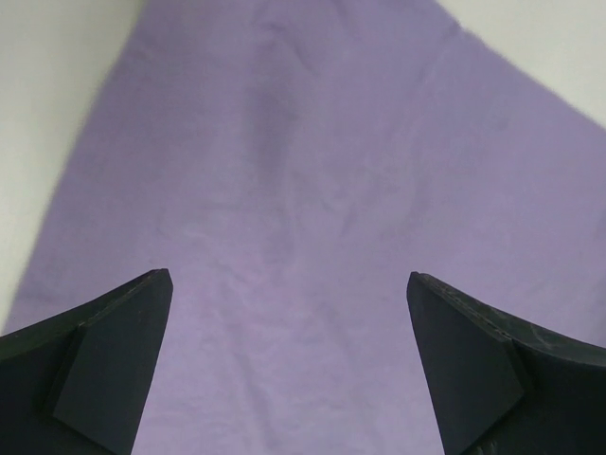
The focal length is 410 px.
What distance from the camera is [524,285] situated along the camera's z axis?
0.36 meters

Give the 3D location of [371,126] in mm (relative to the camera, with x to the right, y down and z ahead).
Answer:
(50, -73, 297)

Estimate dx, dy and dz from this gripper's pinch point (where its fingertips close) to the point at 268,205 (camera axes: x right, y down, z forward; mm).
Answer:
(-19, -34, 143)

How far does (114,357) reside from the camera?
10.1 centimetres

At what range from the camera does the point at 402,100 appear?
298mm

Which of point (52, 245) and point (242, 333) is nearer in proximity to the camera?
point (52, 245)

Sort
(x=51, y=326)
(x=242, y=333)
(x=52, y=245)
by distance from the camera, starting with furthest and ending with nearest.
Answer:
1. (x=242, y=333)
2. (x=52, y=245)
3. (x=51, y=326)

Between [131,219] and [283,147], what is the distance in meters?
0.11

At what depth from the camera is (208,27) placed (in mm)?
256

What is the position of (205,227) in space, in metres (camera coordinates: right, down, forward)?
(-0.068, 0.000, 0.285)

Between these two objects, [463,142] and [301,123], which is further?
[463,142]

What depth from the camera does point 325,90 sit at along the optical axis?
0.28 metres

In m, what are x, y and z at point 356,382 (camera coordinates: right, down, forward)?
(0.045, 0.131, 0.345)

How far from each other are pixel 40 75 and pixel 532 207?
375 millimetres

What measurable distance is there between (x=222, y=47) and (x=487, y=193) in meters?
0.23

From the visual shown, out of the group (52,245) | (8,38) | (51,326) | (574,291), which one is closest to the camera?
(51,326)

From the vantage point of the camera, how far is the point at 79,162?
25.6 centimetres

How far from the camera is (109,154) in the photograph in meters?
0.26

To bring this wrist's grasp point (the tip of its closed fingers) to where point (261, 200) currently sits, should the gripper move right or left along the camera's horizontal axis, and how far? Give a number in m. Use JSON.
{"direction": "left", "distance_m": 0.023}

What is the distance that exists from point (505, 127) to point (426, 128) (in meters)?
0.07

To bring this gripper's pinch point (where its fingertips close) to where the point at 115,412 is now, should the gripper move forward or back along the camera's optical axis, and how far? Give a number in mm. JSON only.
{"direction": "back", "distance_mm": 47}

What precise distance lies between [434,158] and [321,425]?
23.9 cm

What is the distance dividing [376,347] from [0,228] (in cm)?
28.6

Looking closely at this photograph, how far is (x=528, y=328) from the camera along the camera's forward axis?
9.2 cm

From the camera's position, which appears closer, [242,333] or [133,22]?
[133,22]

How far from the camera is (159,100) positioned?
0.850 feet

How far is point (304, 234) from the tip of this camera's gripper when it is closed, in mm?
155
